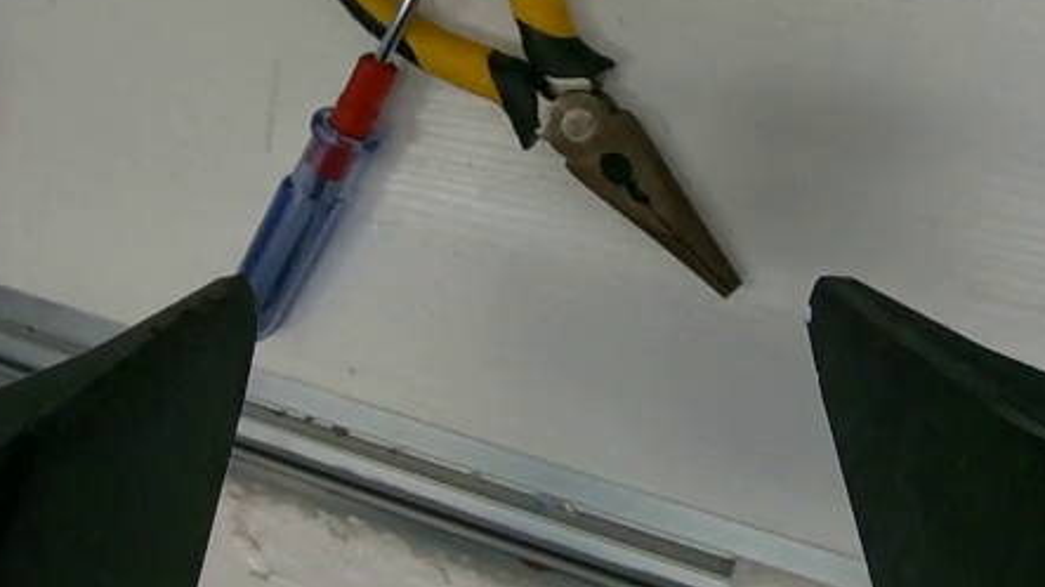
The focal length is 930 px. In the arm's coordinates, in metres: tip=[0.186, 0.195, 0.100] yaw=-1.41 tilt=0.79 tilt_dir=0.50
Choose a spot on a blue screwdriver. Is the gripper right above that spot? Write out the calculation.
Blue screwdriver: at (312, 225)
Going straight down, the gripper lands at: (652, 208)
Error right in the picture ~ -0.100 m
Error up in the picture ~ -0.008 m
Picture right, in the arm's axes = (cos(yaw), sin(yaw)) = (cos(-1.41), sin(-1.41)) = (0.160, -0.987)
Picture up, in the arm's axes = (-sin(yaw), cos(yaw)) = (0.987, 0.160)
Move = error right * picture right + error up * picture up = -0.100 * (0.160, -0.987) + (-0.008) * (0.987, 0.160) = (-0.024, 0.097) m
Goal = tip + move = (0.186, 0.195) + (-0.024, 0.097) = (0.162, 0.292) m
Distance to move = sqrt((-0.024)**2 + 0.097**2) = 0.100 m
Lined up (within 0.02 m)? 0.100 >= 0.02, so no
